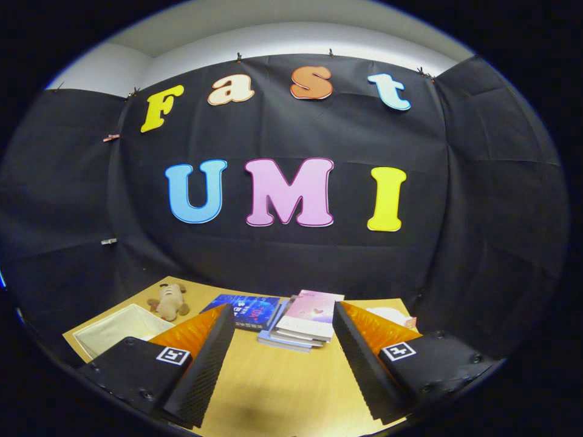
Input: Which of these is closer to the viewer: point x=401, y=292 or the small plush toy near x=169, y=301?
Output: the small plush toy near x=169, y=301
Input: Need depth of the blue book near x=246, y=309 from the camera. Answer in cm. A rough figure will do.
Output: ~57cm
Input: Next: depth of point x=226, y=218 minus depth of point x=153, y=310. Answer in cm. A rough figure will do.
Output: ~29cm
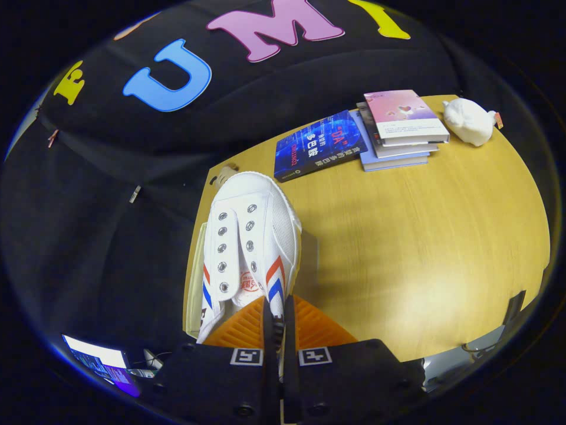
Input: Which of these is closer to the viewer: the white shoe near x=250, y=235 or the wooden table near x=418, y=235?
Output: the white shoe
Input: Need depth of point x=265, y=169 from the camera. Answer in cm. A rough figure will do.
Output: ~64cm
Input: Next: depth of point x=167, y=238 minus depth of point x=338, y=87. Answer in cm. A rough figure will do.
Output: ~42cm
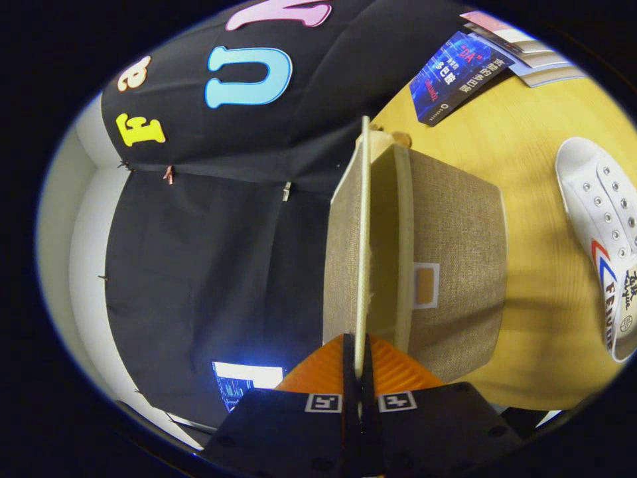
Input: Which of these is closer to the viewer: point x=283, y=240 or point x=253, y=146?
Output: point x=253, y=146
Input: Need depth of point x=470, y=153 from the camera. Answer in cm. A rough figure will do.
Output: ~26cm
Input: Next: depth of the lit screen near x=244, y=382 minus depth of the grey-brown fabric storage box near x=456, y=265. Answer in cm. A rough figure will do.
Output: ~55cm
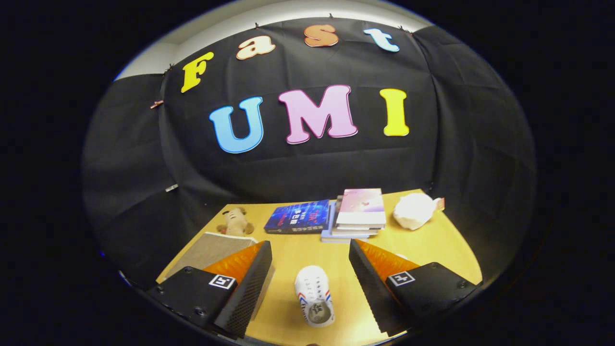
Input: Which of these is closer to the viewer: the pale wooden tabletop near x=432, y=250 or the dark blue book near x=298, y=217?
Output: the pale wooden tabletop
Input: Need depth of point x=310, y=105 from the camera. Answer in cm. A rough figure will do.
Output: ~68cm
